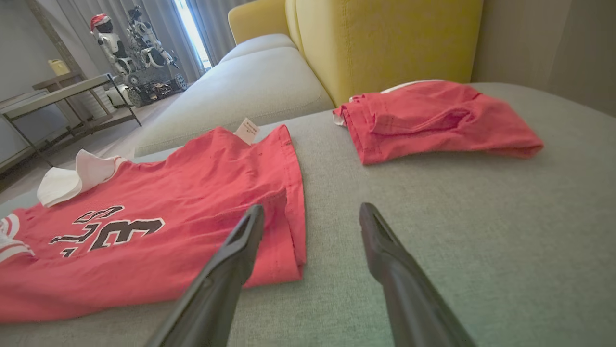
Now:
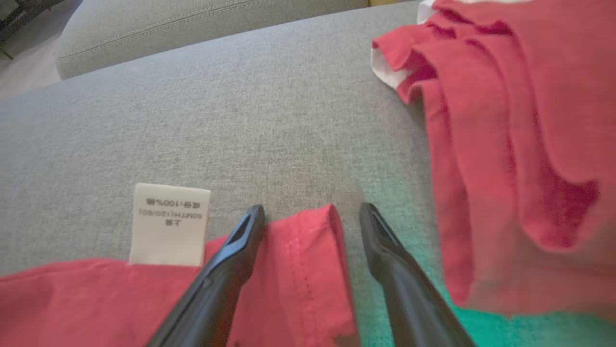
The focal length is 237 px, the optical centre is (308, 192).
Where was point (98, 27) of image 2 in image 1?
[173, 130]
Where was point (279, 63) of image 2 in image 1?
[295, 126]
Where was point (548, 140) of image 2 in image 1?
[370, 111]
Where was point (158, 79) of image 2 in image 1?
hidden
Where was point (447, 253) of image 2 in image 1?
[359, 152]
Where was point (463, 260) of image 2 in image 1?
[362, 150]
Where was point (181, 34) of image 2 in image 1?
hidden
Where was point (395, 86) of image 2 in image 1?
[342, 124]
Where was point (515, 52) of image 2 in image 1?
[365, 99]
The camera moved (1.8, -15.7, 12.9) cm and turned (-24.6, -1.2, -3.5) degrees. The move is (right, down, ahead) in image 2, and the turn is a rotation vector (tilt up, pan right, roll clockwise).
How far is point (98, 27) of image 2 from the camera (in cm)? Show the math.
In image 1: (173, 130)
Lens distortion: too large to triangulate
Depth by eye ~ 36.2 cm
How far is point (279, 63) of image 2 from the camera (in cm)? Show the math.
In image 1: (295, 126)
Lens distortion: small
Corrected for the turn = (295, 126) rotated by (24.6, 1.2, 3.5) degrees = (306, -9)
Parallax in y = -9 - 63 = -72 px
Pixels from centre = -9 - 192 = -201 px
Depth = (focal length * move down - pixels from centre * move ahead) / parallax = (237 * (-15.7) - (-201) * 12.9) / (-72) = (-3720.9 - (-2592.9)) / (-72) = -1128 / (-72) = 15.7 cm
